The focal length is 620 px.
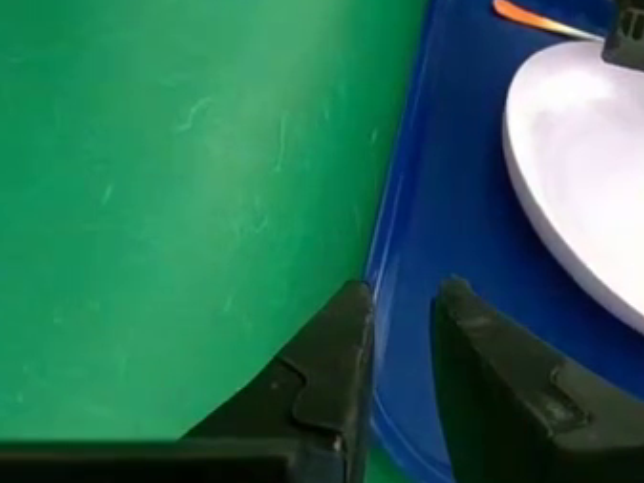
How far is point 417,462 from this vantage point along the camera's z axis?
0.833ft

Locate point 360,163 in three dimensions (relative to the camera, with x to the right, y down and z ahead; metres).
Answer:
(0.023, -0.046, 0.363)

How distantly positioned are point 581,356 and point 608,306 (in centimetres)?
3.0

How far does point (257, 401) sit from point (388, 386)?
0.23m

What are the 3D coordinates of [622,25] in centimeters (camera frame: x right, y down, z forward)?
(20.0, -14.4, 39.6)

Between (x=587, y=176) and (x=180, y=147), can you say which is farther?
(x=587, y=176)

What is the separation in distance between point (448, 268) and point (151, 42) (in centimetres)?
22.0

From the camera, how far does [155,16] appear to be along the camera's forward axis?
388 mm

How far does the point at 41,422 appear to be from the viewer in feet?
0.81

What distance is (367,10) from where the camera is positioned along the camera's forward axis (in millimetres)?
449

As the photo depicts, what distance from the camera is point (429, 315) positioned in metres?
0.32

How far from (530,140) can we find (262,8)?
0.656ft

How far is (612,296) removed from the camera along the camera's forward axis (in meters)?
0.31

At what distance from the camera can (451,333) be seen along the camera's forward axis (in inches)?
3.48

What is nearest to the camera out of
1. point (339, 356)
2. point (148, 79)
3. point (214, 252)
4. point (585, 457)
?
point (585, 457)

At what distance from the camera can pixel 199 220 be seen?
1.030 ft

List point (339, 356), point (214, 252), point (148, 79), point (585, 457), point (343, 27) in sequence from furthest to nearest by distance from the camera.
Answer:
1. point (343, 27)
2. point (148, 79)
3. point (214, 252)
4. point (339, 356)
5. point (585, 457)

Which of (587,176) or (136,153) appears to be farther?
(587,176)

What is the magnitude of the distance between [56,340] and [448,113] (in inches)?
10.70

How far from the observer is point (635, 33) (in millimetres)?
393

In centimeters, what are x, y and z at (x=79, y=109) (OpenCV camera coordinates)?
(-12.8, -7.0, 33.2)

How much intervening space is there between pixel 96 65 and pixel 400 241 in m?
0.20

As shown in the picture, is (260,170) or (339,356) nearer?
(339,356)
